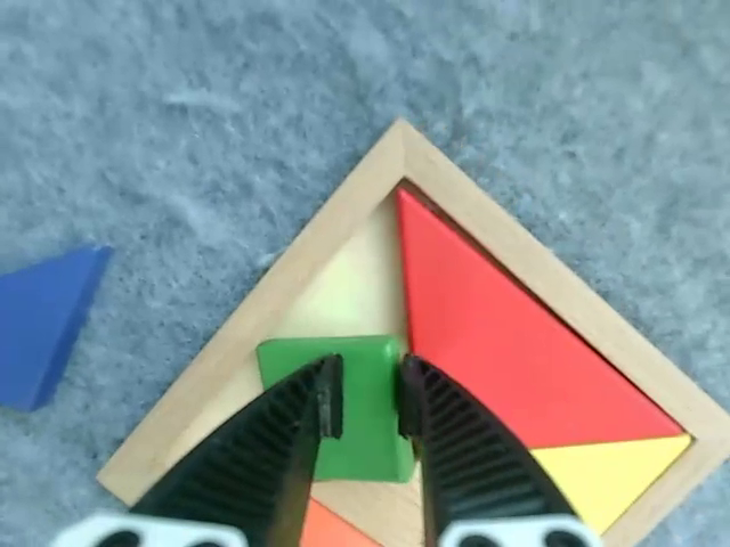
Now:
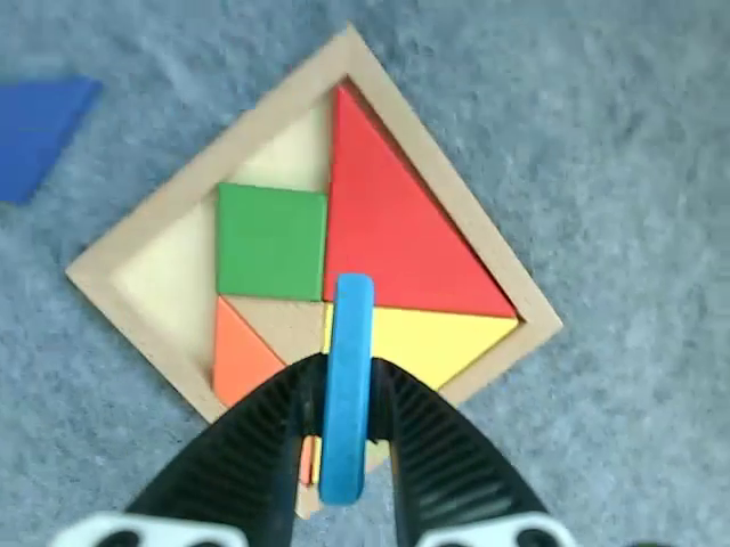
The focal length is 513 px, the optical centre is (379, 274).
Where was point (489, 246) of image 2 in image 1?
[633, 350]
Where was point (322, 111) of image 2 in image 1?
[384, 225]
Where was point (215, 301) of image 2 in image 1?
hidden
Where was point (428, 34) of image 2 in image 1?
[498, 98]
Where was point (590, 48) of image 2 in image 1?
[714, 68]
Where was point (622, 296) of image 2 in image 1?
out of view
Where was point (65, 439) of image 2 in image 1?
out of view
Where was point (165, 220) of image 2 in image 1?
[212, 396]
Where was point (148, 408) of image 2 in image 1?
out of view
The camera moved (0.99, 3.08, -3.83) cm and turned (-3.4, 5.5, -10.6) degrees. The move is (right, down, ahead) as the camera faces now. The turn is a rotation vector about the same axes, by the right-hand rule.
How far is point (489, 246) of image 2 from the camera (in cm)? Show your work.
In image 1: (633, 350)
Lens distortion: small
With the camera's turn undone = (633, 350) rotated by (3.4, -5.5, 10.6) degrees = (558, 356)
Disparity in y = 356 - 246 = 110 px
Pixels from centre = 356 - 274 = 82 px
Depth = (focal length * move down - pixels from centre * move ahead) / disparity = (513 * 3.08 - 82 * (-3.83)) / 110 = (1580.04 - (-314.06)) / 110 = 1894.1 / 110 = 17.2 cm
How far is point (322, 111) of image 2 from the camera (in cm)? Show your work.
In image 1: (384, 225)
Lens distortion: small
With the camera's turn undone = (384, 225) rotated by (3.4, -5.5, 10.6) degrees = (347, 191)
Disparity in y = 191 - 111 = 80 px
Pixels from centre = 191 - 274 = -83 px
Depth = (focal length * move down - pixels from centre * move ahead) / disparity = (513 * 3.08 - (-83) * (-3.83)) / 80 = (1580.04 - 317.89) / 80 = 1262.15 / 80 = 15.8 cm
